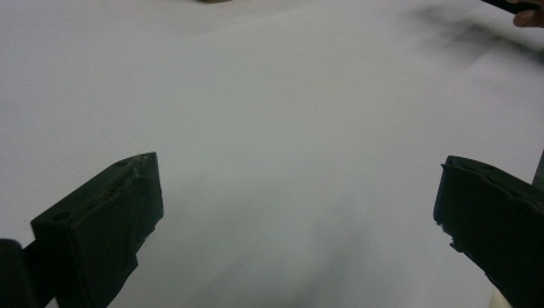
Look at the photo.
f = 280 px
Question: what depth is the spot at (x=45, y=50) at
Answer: About 20.6 cm

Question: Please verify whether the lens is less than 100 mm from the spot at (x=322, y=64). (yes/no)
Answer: No

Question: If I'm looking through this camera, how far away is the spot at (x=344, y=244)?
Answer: About 15.0 cm

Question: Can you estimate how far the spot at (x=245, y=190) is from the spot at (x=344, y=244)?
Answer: About 6.2 cm

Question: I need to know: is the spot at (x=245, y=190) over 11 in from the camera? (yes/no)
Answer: No

